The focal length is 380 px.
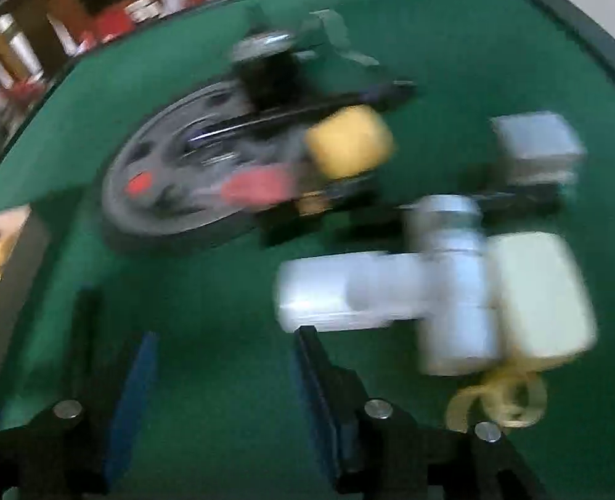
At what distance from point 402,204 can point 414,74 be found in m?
0.159

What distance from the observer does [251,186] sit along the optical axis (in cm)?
24.1

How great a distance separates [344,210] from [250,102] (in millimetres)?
143

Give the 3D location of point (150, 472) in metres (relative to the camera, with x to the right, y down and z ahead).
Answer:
(-0.073, 0.115, 0.157)

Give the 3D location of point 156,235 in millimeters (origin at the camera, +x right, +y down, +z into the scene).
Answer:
(-105, -10, 251)

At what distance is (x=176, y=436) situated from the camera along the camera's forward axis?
16.7 cm

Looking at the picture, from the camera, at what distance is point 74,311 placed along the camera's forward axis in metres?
0.229

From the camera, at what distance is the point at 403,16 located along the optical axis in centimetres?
36.3

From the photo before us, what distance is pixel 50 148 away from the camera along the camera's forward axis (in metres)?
0.394

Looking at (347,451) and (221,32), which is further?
(221,32)

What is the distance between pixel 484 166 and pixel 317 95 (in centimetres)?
15.3

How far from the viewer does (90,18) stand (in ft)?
5.813

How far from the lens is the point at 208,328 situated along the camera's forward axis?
0.201 meters

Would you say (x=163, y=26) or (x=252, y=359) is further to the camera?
(x=163, y=26)

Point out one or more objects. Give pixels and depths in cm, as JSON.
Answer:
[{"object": "white box", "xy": [338, 293], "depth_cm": 16.3}, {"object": "cream box", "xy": [542, 293], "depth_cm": 14.4}, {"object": "white cylinder", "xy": [456, 282], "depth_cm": 15.2}]

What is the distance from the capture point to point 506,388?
14.0 cm

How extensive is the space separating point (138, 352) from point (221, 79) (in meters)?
0.341

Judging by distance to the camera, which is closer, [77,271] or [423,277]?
[423,277]
